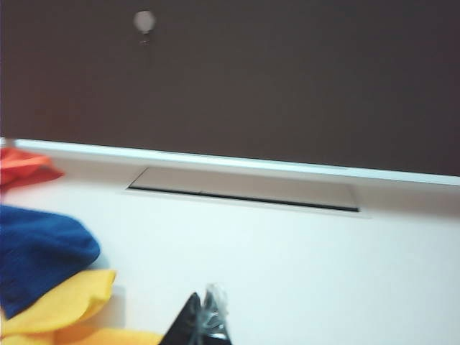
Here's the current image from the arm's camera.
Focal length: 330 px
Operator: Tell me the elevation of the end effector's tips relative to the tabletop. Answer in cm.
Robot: The tool tip's height over the tabletop is 17.9 cm.
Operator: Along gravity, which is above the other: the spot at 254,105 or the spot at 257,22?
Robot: The one that's higher is the spot at 257,22.
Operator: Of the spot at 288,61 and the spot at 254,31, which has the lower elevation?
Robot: Of the spot at 288,61 and the spot at 254,31, the spot at 288,61 is lower.
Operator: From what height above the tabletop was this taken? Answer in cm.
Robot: The lens's height over the tabletop is 25.2 cm.
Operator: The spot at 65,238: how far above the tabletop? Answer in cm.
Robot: Relative to the tabletop, the height of the spot at 65,238 is 3.8 cm.
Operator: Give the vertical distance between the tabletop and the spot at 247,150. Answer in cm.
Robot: Measured up from the tabletop, the spot at 247,150 is at 3.9 cm.
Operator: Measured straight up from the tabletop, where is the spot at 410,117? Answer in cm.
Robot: The spot at 410,117 is 12.2 cm above the tabletop.
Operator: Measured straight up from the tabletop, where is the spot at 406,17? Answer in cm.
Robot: Relative to the tabletop, the height of the spot at 406,17 is 27.6 cm.
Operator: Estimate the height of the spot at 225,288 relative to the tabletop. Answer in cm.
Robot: Measured up from the tabletop, the spot at 225,288 is at 0.0 cm.
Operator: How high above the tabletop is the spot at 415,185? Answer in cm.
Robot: Measured up from the tabletop, the spot at 415,185 is at 0.0 cm.
